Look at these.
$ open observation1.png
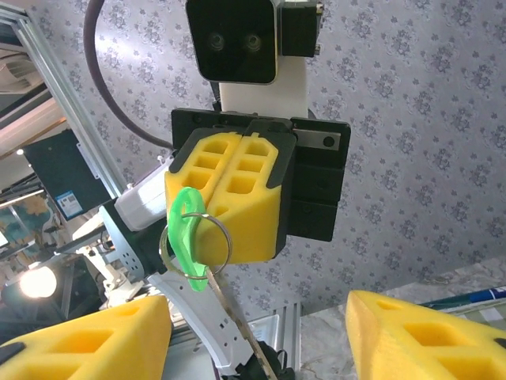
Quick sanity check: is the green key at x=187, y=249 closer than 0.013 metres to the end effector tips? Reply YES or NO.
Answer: NO
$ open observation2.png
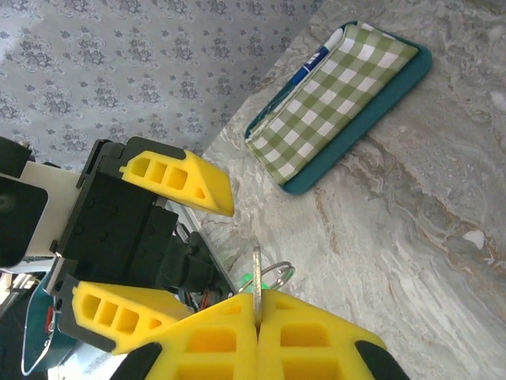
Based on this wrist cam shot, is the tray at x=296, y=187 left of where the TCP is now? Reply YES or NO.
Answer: NO
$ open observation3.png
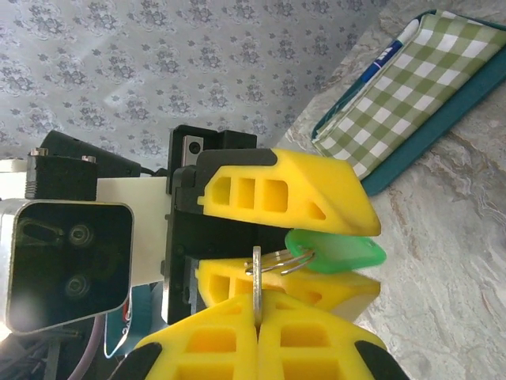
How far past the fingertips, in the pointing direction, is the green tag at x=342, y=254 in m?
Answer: approximately 0.018 metres
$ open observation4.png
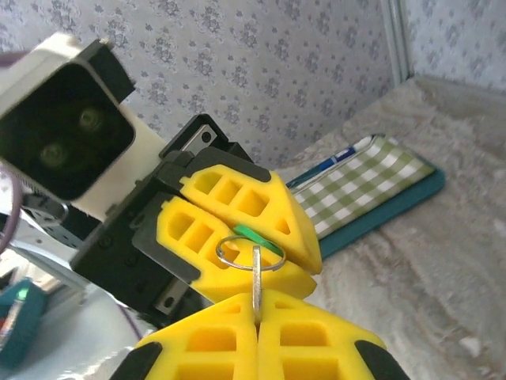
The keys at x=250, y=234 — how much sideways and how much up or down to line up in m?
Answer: left 0.002 metres, then up 0.011 metres
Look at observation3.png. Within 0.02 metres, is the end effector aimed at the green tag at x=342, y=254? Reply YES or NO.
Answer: NO
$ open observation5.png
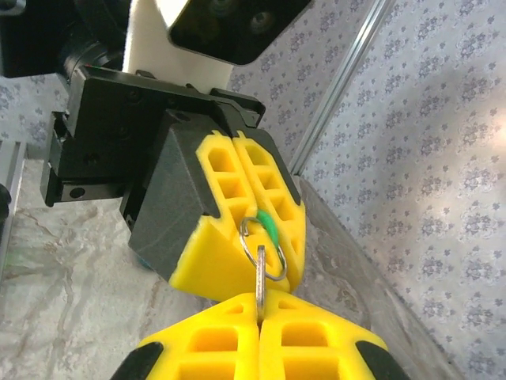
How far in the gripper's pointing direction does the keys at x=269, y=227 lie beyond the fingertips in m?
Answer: approximately 0.025 metres
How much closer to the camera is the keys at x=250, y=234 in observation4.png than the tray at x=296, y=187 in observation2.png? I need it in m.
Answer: 0.409 metres
